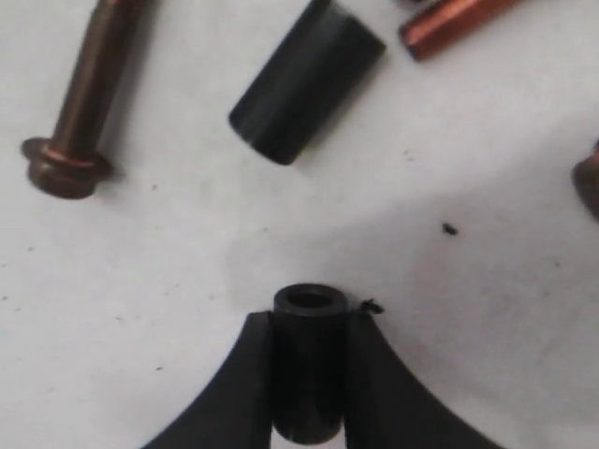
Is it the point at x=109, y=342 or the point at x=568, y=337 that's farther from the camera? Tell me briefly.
I'd go with the point at x=109, y=342.
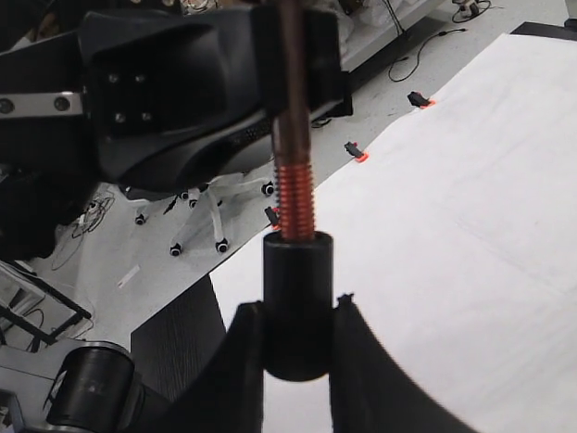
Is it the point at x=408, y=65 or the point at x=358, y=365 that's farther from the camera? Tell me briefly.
I'd go with the point at x=408, y=65.
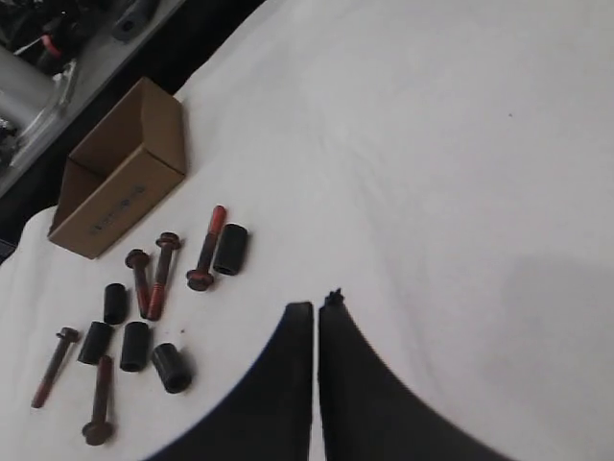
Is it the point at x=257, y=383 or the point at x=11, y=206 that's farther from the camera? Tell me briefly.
I'd go with the point at x=11, y=206.
